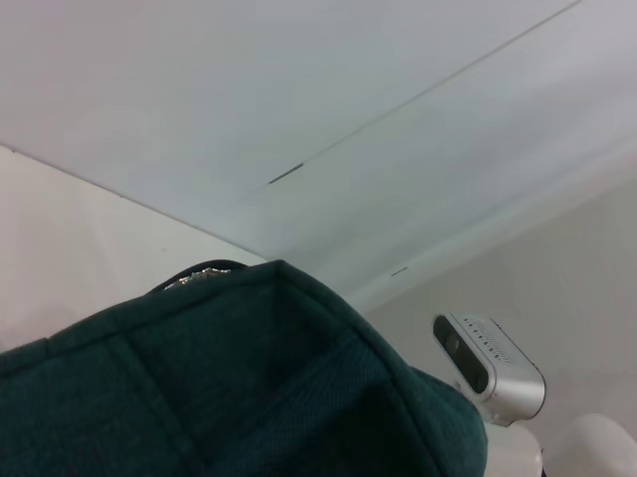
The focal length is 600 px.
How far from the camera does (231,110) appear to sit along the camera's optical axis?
499 mm

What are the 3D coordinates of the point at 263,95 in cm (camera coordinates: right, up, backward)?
(-4.0, 12.0, -49.8)

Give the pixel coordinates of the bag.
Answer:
(249, 387)

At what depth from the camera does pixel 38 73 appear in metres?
0.38

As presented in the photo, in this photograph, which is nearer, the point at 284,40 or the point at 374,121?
the point at 284,40

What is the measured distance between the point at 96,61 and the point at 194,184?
0.683 feet

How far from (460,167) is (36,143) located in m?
0.57

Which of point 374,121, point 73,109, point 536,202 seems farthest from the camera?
point 536,202

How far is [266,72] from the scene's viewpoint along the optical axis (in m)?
0.47

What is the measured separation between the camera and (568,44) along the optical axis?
0.64m

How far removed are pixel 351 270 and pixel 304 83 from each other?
25.01 inches

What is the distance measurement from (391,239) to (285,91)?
56.5 centimetres

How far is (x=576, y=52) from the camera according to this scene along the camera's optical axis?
662 millimetres

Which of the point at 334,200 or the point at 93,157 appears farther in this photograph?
the point at 334,200

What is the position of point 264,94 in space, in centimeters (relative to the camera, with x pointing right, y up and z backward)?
(-3.9, 12.0, -49.8)

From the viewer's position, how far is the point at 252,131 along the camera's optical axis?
54.2 cm

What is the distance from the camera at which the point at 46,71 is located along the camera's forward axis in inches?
14.99

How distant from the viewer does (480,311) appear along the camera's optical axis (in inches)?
57.41
